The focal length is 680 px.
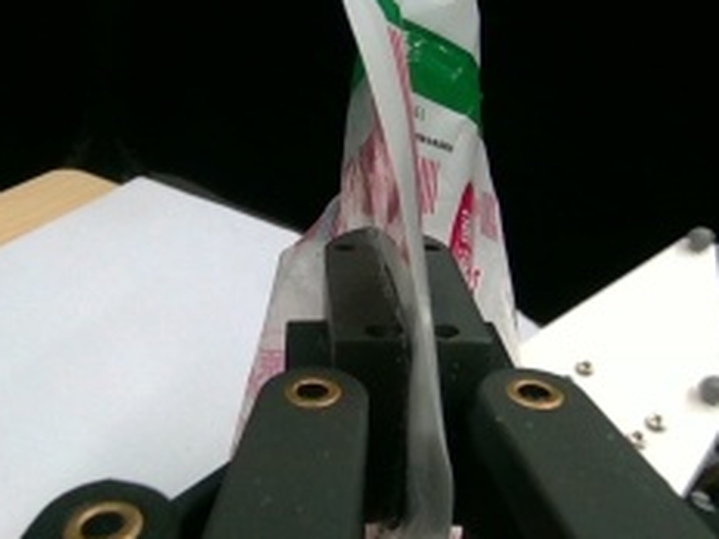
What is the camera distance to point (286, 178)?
5.144 ft

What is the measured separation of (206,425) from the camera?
42.0 centimetres

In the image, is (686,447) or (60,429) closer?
(686,447)

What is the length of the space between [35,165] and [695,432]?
1.70 meters

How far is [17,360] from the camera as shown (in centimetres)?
43.1

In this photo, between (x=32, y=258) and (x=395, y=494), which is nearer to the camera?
(x=395, y=494)

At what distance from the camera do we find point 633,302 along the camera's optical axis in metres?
0.19

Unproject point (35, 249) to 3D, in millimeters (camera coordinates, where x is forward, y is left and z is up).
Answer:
(537, 266, 17)

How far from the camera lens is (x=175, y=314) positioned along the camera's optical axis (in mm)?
507

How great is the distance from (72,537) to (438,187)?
106mm

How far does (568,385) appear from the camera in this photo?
0.250 ft

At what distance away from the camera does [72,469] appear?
373 millimetres

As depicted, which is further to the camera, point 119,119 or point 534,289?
point 119,119

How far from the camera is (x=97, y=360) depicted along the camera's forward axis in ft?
1.47

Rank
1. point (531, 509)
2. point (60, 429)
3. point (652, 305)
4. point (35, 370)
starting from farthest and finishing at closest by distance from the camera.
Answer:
point (35, 370) > point (60, 429) > point (652, 305) > point (531, 509)

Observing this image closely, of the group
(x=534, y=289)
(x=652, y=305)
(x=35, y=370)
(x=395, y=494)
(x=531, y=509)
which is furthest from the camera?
(x=534, y=289)

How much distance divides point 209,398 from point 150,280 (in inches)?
5.48

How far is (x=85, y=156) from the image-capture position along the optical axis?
1639mm

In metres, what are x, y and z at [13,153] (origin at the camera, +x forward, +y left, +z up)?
(1.552, 0.827, 0.278)

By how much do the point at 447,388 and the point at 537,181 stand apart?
1.27 meters

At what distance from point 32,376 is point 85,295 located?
0.09m

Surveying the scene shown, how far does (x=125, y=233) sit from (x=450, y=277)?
0.53m

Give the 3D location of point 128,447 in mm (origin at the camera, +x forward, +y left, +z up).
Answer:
(393, 136, -105)
